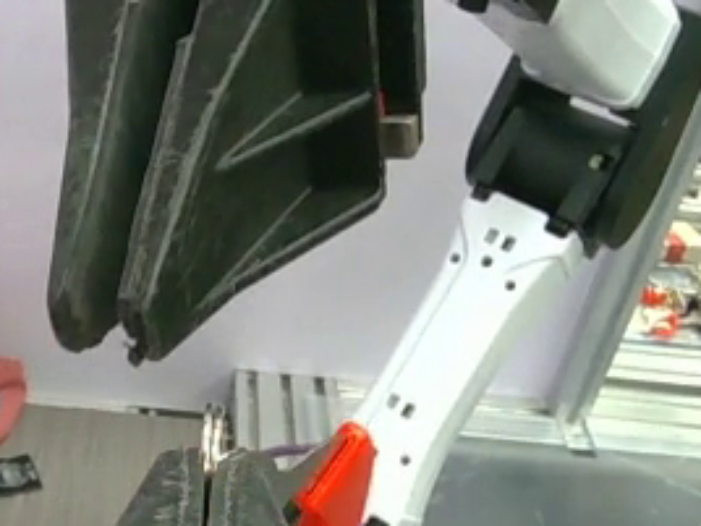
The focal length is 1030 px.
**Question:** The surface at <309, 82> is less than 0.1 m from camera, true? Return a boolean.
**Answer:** False

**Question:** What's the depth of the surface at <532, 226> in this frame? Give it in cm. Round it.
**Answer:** 56 cm.

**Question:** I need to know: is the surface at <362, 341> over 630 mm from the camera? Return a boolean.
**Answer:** True

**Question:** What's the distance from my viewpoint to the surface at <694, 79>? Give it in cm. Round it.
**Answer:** 54 cm.

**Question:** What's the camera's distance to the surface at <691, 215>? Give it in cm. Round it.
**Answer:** 133 cm.

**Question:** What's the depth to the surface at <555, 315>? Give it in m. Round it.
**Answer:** 0.89 m.

